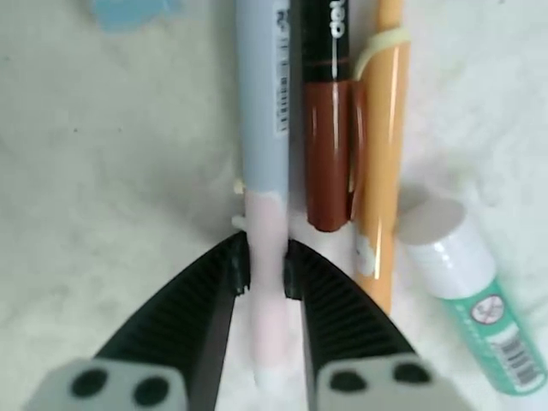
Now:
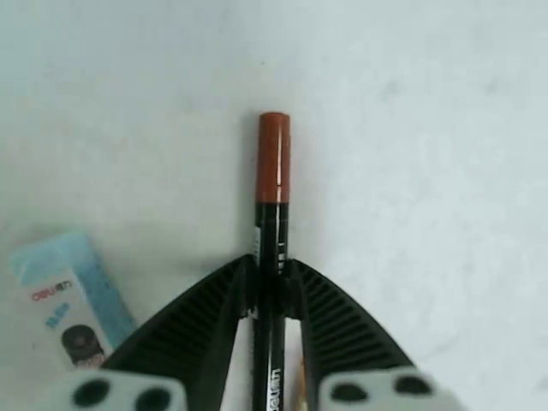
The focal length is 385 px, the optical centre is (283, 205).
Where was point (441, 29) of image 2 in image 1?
out of view
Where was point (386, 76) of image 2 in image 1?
out of view
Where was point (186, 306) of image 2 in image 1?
on the gripper
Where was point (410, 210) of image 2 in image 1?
out of view
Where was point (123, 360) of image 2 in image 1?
on the gripper
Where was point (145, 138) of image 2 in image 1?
out of view
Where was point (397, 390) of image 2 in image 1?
on the gripper
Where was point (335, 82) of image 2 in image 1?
out of view
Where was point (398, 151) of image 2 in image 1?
out of view
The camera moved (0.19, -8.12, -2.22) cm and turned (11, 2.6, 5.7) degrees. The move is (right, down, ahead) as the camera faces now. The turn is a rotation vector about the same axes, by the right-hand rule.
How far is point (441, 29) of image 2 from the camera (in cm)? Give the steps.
In image 1: out of view, so can't triangulate
Depth ~ 12.4 cm
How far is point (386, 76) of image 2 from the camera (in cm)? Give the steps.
In image 1: out of view, so can't triangulate
Depth ~ 12.6 cm
